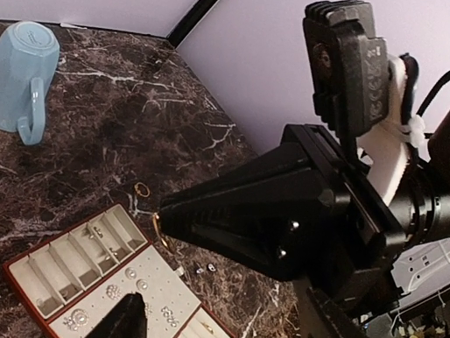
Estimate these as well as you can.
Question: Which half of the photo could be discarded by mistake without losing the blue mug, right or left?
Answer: Right.

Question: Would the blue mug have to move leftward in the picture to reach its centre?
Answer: No.

